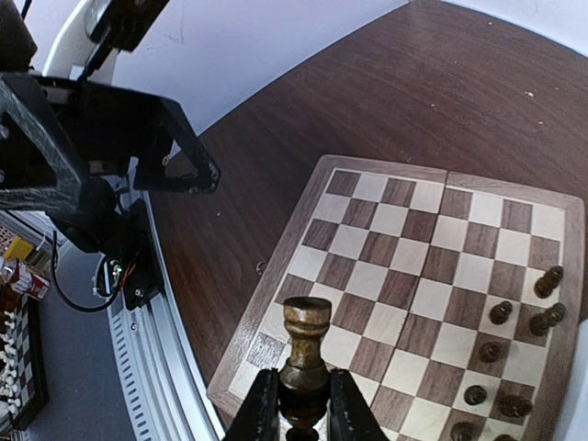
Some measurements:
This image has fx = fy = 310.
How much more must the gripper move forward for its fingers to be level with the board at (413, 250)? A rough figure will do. 16 centimeters.
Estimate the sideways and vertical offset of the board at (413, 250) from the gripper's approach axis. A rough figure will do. Right: 10 centimeters, then down: 4 centimeters.
